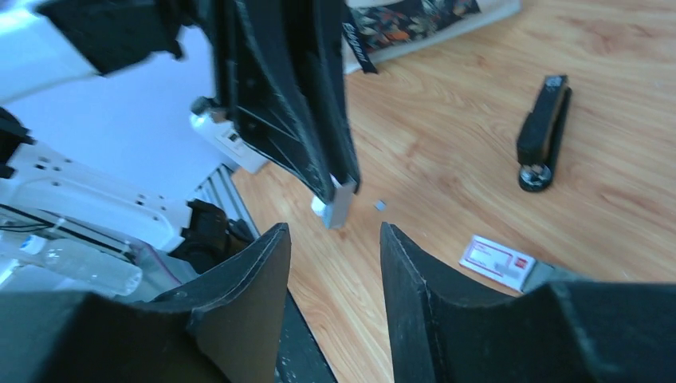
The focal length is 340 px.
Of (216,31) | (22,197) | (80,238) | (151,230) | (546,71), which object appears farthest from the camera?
(80,238)

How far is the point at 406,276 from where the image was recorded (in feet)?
0.29

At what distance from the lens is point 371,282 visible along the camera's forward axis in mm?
446

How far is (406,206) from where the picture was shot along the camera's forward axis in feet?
1.57

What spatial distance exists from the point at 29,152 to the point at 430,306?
463 mm

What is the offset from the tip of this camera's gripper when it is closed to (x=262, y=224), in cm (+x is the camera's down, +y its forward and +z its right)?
(4.5, 47.3, -12.4)

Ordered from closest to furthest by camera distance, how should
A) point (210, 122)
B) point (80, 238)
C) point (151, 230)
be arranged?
point (151, 230)
point (210, 122)
point (80, 238)

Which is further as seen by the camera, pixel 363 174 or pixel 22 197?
pixel 363 174

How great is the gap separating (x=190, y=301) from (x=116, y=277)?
30.54 inches

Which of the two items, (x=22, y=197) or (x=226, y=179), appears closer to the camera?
(x=22, y=197)

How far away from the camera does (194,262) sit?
18.92 inches

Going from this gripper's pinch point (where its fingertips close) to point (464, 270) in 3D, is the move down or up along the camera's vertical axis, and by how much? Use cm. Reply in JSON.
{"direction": "down", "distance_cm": 7.4}

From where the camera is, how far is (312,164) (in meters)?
0.19

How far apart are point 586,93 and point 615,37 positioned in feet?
0.31

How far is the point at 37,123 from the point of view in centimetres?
59.3

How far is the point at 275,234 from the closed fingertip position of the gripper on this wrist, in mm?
29

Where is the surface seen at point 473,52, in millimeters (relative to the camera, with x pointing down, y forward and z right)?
(-225, 558, 229)

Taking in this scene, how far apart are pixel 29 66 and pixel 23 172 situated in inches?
6.08

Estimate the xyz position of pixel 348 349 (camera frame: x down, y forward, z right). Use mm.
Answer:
(196, 417, 17)

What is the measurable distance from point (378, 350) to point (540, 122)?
313 mm

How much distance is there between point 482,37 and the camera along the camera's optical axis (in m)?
0.56

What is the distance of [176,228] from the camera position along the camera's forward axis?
0.45 m

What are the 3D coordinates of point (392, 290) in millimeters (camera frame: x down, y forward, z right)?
(32, 109, 19)

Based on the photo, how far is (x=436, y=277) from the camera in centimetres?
8.4

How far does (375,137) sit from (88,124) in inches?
20.98

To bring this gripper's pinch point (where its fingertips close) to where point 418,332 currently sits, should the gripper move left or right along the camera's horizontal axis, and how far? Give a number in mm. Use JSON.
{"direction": "right", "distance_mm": 24}

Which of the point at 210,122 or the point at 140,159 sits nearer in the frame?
the point at 210,122
